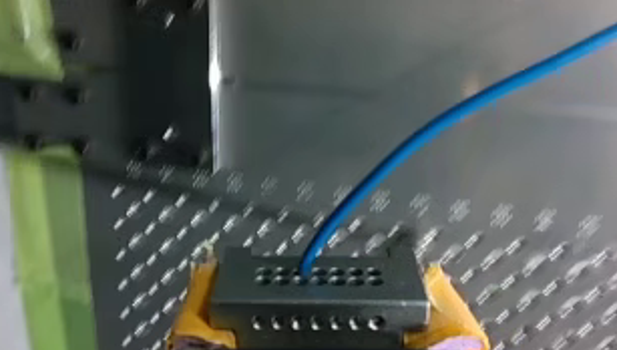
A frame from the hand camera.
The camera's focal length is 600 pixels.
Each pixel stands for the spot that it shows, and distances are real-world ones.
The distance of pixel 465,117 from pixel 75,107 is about 8 inches.
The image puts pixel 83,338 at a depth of 15 inches.
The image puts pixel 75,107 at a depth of 13 inches.
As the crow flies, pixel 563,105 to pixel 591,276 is 3 inches.
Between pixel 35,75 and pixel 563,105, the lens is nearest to pixel 563,105.
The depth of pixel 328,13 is 12 inches.
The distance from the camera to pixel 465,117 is 11 inches.
